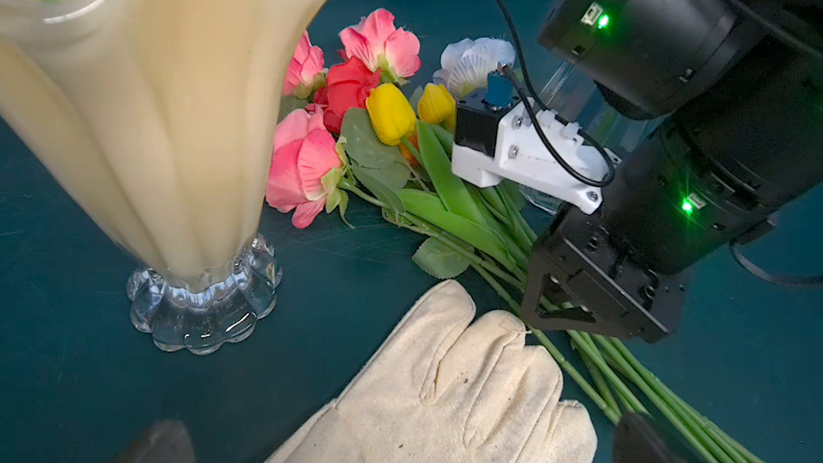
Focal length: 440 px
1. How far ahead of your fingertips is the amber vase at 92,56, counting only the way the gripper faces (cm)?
about 3.9 cm
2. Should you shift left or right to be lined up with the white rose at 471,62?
right
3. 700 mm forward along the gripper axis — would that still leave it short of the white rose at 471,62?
nope
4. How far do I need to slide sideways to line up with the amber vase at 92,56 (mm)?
72 mm to the left
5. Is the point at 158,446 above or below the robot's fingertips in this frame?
below
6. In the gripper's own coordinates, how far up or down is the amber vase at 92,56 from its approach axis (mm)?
64 mm up
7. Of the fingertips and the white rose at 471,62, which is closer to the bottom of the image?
the fingertips
